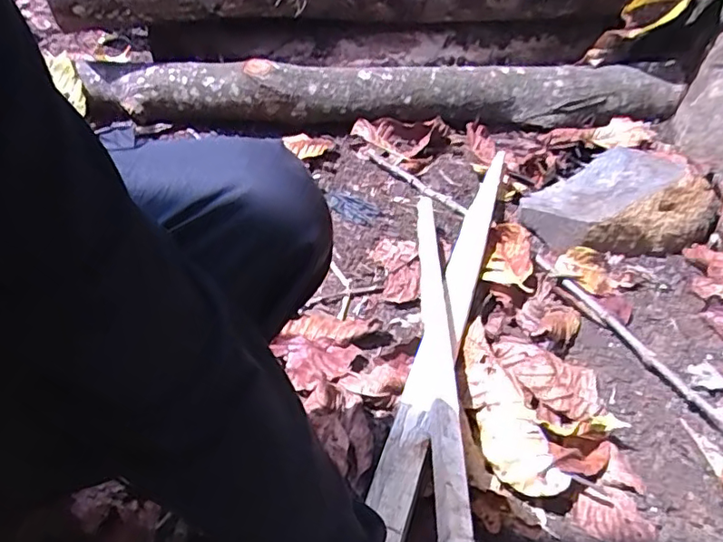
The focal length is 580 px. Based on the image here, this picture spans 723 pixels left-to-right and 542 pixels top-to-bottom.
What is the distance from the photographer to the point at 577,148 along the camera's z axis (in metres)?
1.139

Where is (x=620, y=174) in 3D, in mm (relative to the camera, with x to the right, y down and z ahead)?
(432, -162, 1013)

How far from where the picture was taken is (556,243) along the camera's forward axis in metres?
0.974

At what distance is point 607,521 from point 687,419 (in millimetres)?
194

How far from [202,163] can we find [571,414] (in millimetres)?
582

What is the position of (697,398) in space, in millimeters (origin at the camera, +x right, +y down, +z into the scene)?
(423, 162, 774)

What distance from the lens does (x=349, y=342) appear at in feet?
2.623

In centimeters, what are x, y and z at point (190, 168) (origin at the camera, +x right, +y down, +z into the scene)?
(-11.3, -6.8, 37.3)

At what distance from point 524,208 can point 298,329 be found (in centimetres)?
45.2

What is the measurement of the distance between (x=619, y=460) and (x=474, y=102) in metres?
0.764

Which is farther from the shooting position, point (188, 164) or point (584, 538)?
point (584, 538)

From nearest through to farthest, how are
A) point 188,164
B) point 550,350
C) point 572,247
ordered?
1. point 188,164
2. point 550,350
3. point 572,247

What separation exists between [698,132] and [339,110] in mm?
669

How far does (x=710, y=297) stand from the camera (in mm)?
884

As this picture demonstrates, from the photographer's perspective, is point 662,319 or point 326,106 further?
point 326,106

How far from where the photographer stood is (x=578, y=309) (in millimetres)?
871

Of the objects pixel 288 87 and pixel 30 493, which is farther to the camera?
pixel 288 87

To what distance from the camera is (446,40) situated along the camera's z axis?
1.305m

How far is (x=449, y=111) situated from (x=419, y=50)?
0.530 ft

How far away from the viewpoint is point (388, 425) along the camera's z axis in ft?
2.432

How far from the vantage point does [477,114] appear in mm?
1228

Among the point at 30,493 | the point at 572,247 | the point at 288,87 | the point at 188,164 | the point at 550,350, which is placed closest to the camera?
the point at 188,164

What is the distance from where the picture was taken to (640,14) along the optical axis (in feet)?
3.795
